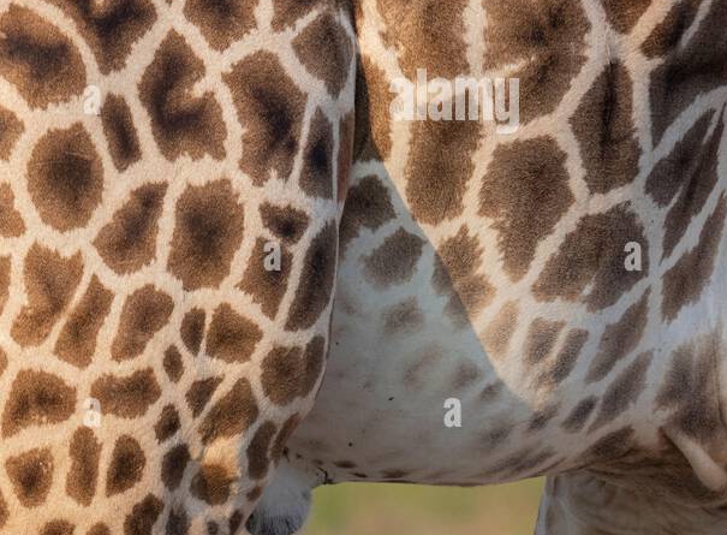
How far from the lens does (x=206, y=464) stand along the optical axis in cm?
364

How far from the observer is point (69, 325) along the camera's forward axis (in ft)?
11.3

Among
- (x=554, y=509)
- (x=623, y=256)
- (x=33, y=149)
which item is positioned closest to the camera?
(x=33, y=149)

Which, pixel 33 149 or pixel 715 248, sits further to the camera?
pixel 715 248

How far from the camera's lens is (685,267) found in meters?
4.22

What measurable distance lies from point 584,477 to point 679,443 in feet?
2.81

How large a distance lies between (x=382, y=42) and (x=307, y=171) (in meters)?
0.29

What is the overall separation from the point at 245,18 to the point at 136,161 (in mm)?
304

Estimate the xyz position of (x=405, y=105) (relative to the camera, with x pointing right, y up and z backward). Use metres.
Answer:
(0.07, 0.28, -3.72)

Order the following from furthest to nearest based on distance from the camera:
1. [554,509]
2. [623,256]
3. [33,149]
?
[554,509], [623,256], [33,149]

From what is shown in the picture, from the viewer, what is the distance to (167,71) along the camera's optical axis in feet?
11.5

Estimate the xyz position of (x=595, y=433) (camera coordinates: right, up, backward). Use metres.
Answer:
(0.46, -0.33, -4.25)

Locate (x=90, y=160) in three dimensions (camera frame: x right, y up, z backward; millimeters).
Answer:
(-438, 172, -3453)

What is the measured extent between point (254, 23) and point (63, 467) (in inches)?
31.0

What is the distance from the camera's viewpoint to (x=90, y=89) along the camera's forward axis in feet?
11.3

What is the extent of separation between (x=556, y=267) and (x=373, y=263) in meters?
0.37

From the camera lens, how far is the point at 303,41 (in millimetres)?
3583

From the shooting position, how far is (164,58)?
3.51m

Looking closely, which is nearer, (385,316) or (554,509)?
(385,316)

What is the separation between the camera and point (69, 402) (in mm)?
3468

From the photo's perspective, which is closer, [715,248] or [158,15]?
[158,15]

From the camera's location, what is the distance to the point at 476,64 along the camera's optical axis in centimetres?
377

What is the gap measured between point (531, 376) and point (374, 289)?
0.38 meters
